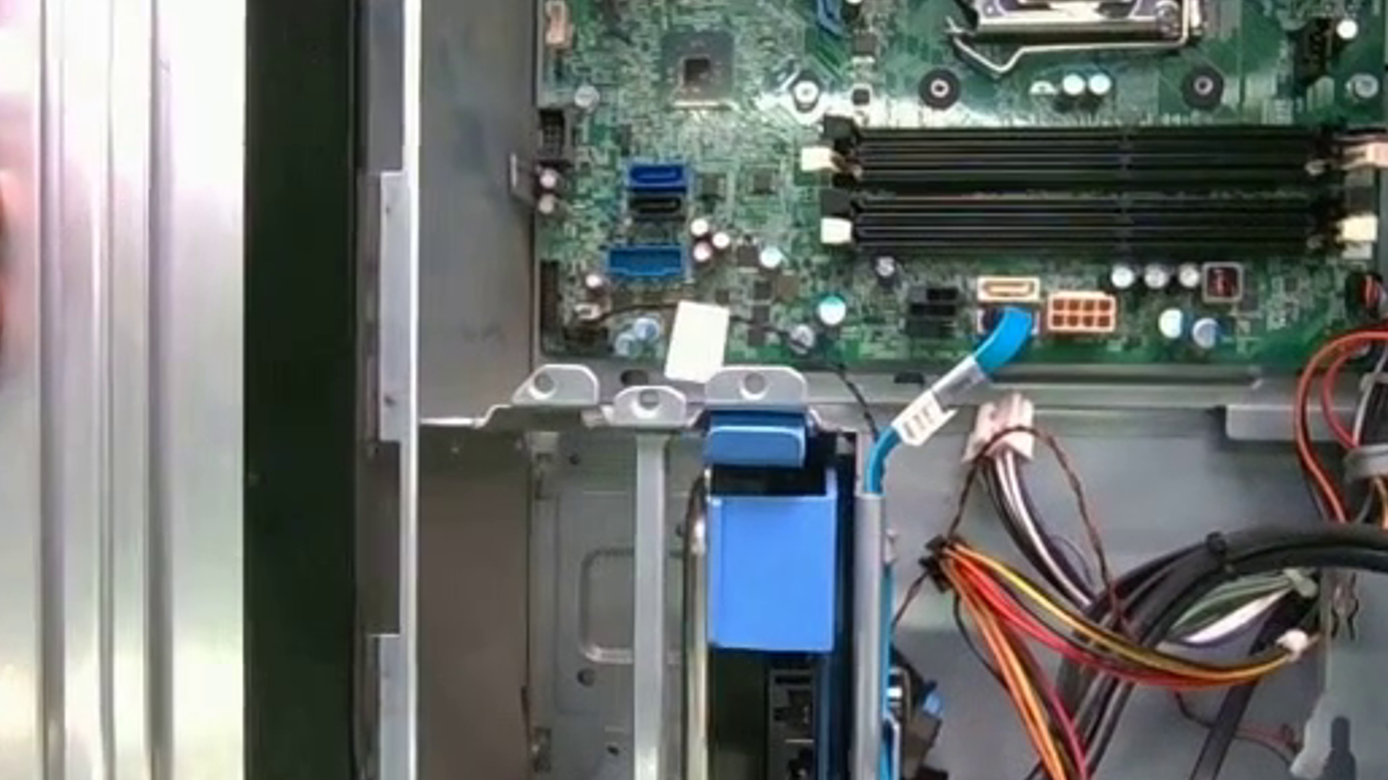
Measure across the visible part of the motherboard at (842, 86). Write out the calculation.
Actual size: about 24.6 cm
Edges: (541, 86), (1383, 86)
Size in the image = 1383 - 541 = 842 px
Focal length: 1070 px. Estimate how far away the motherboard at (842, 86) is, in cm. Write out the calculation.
Distance = focal length * actual size / size in the image = 1070 * 24.6 / 842 = 31.3 cm
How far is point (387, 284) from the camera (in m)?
0.176
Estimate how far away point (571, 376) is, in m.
0.182
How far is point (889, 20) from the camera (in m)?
0.316
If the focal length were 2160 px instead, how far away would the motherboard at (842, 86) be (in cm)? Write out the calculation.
Distance = focal length * actual size / size in the image = 2160 * 24.6 / 842 = 63.1 cm
